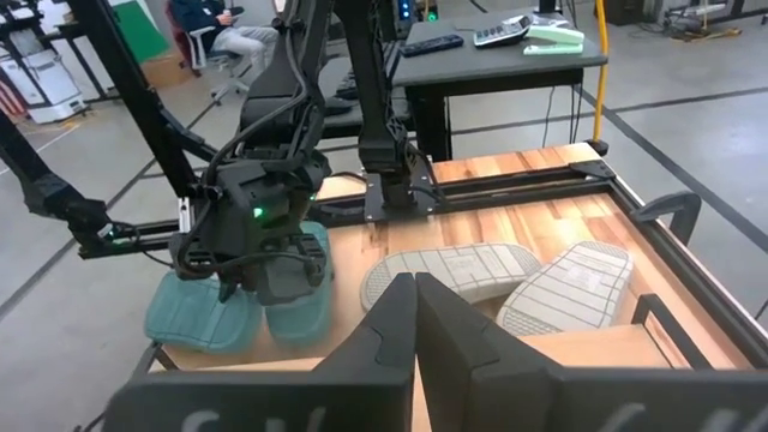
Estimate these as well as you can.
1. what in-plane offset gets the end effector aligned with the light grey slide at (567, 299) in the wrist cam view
right 0.198 m, down 0.183 m
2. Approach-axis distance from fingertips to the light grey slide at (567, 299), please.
around 0.281 m
